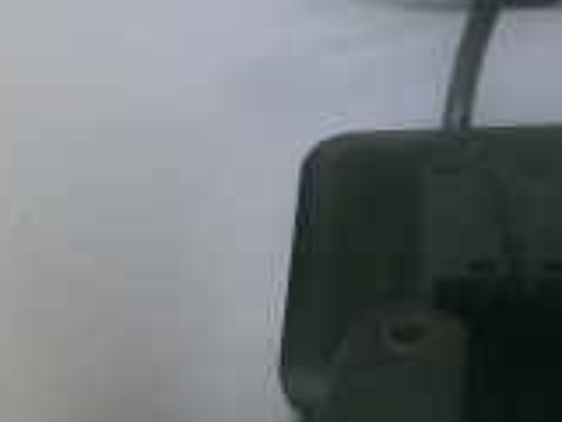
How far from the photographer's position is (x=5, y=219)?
0.226 metres

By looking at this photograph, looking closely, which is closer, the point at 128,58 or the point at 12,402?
the point at 12,402

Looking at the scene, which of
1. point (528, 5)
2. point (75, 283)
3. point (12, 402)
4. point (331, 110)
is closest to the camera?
point (12, 402)

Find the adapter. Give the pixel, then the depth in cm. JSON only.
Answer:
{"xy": [353, 223], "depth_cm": 10.6}

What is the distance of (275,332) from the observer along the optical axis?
0.184 meters

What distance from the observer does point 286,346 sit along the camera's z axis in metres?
0.091

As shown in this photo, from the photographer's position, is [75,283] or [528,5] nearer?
[75,283]

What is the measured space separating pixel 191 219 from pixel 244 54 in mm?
78

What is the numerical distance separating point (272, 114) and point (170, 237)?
0.055m

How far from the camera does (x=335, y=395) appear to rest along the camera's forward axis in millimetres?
64

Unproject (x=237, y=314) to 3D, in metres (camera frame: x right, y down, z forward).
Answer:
(-0.010, 0.025, 0.189)

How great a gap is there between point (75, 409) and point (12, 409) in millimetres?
14

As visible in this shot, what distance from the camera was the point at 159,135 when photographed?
0.243 meters

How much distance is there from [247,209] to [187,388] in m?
0.055

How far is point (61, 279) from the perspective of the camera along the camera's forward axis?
206mm

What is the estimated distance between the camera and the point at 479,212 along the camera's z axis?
90 mm

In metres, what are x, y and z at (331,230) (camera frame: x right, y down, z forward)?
(0.007, 0.003, 0.106)

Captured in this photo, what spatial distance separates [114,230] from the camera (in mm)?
216
